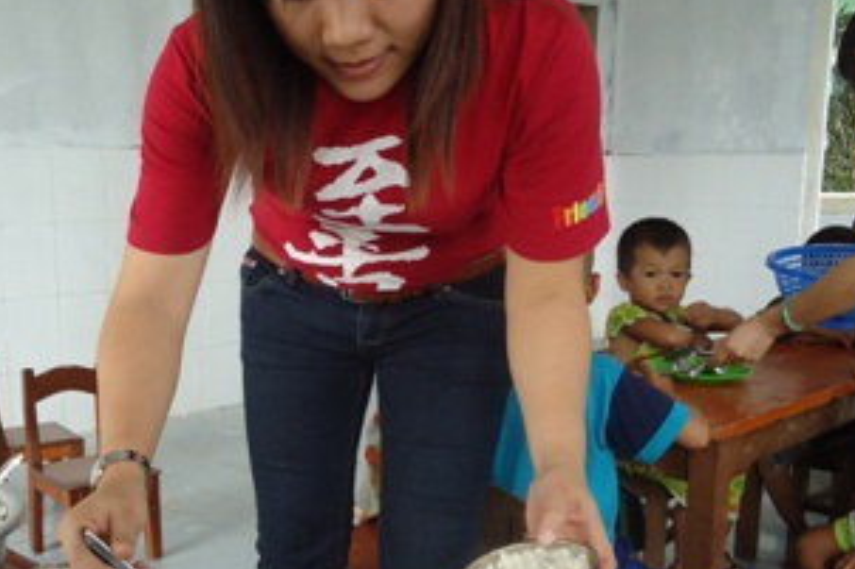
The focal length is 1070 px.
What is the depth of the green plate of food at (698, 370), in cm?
250.4
